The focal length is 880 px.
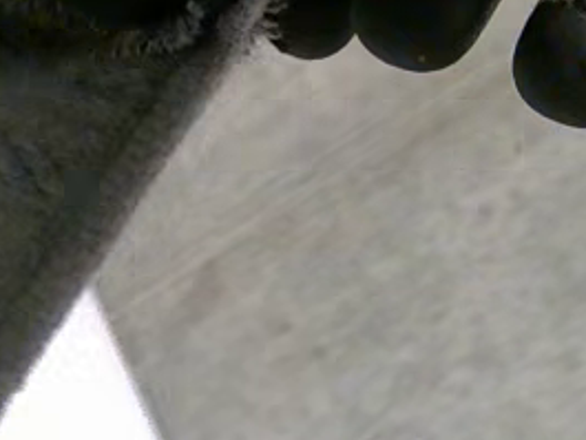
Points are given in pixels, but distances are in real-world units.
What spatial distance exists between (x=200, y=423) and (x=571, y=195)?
380 mm

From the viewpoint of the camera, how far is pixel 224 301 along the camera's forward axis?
80.7cm

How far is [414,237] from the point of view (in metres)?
0.751

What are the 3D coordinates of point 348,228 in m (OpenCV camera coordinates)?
(0.049, 0.007, 0.772)

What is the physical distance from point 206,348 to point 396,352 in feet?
0.580

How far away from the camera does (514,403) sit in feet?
2.320

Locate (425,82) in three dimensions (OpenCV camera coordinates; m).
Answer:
(0.117, -0.122, 0.763)

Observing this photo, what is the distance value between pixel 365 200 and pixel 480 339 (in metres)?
0.153

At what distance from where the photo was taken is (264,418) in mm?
781

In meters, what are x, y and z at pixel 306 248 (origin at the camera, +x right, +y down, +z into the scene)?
(0.012, 0.024, 0.785)

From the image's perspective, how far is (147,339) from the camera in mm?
831

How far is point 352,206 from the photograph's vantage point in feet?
2.540

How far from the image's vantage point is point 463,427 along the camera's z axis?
72.0cm

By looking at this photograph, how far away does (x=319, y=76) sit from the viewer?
80.0cm

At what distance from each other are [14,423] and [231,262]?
234 millimetres

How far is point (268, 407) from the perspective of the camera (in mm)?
780
